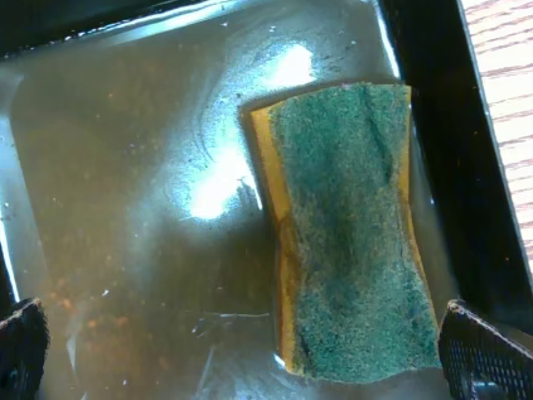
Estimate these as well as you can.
Prompt: Tell me the sideways offset of the sponge at pixel (359, 331) relative to the end effector. No need to be exact. Tell me briefly.
Response: Probably 37 millimeters right.

Prompt: Project the fingertip-to-sponge at pixel (359, 331) vector onto the approach axis: how long is it? No need to be exact. Tell me briefly.
Response: Something like 25 millimeters.

